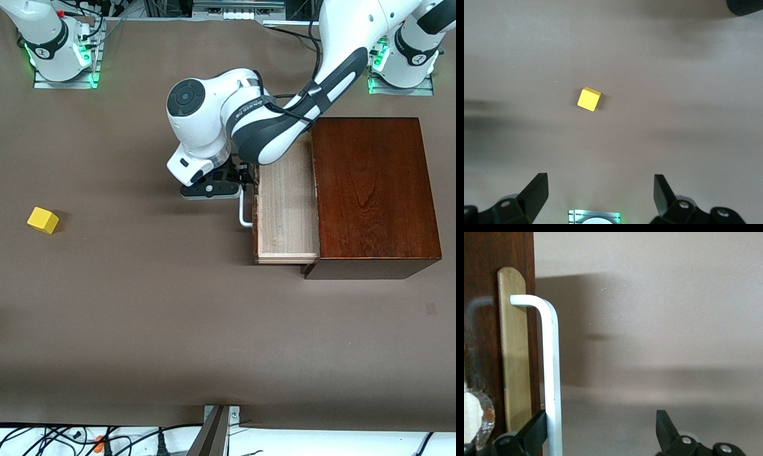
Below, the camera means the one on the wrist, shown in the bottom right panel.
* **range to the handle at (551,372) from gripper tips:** 6 centimetres
